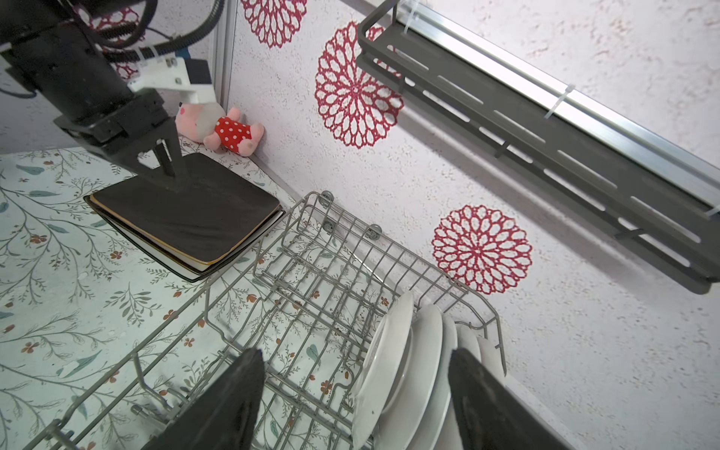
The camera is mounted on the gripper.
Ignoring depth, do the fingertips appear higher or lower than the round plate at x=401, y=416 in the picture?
In the picture, the fingertips appear higher than the round plate at x=401, y=416.
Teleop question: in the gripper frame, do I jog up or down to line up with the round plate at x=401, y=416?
The gripper should go down.
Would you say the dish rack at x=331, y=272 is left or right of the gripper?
Left, no doubt.
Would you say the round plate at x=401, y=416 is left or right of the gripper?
Right, no doubt.
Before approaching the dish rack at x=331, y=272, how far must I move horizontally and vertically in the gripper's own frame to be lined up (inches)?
You'd move 2in left and 9in down.
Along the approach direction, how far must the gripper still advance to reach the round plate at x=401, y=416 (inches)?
3in from the fingertips.
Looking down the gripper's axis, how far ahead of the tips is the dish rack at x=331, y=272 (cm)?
Still 35cm.
